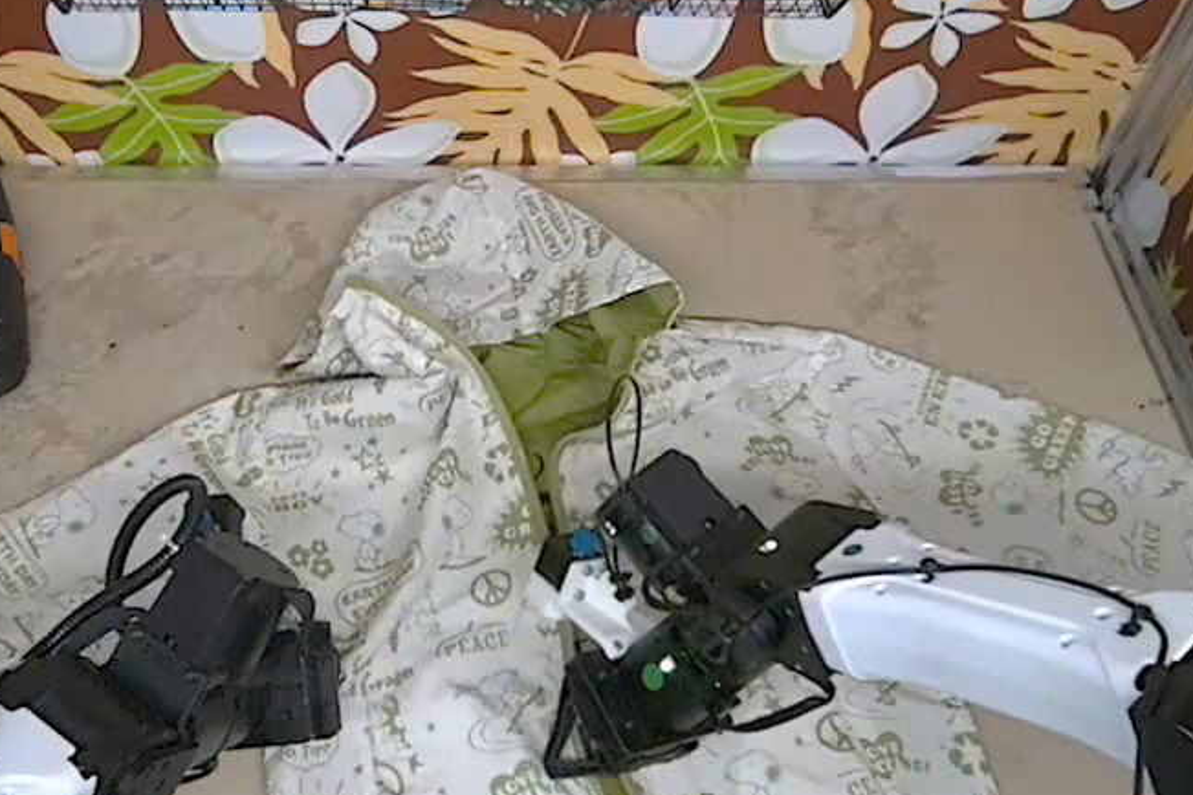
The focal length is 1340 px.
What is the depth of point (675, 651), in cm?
75.6
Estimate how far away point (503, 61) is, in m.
1.175
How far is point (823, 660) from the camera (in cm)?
65.0
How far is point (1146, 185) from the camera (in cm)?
123.8
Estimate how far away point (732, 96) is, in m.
1.207
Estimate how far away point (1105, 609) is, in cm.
53.3
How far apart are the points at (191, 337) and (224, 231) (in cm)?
12.0
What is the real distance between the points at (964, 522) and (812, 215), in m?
0.325
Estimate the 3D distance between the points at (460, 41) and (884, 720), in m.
0.634
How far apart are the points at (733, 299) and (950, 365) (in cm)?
18.1
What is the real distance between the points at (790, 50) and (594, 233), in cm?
25.9
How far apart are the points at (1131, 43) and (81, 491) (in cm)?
96.2
